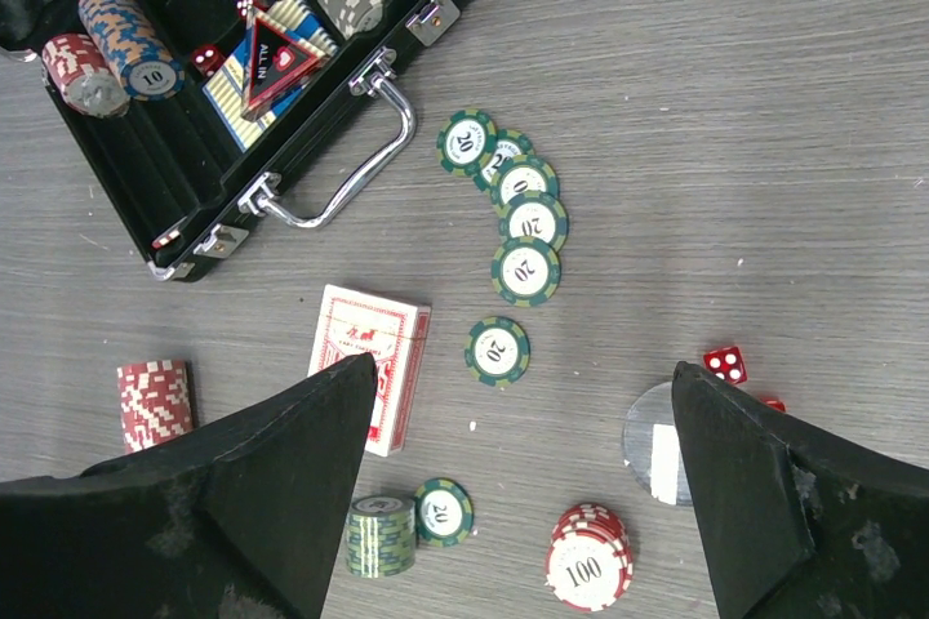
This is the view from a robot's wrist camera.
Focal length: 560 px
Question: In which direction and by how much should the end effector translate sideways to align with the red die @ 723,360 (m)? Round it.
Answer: Right 0.10 m.

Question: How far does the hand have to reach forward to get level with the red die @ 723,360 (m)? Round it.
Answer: 0.07 m.

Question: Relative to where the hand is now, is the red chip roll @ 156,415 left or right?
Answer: Left.

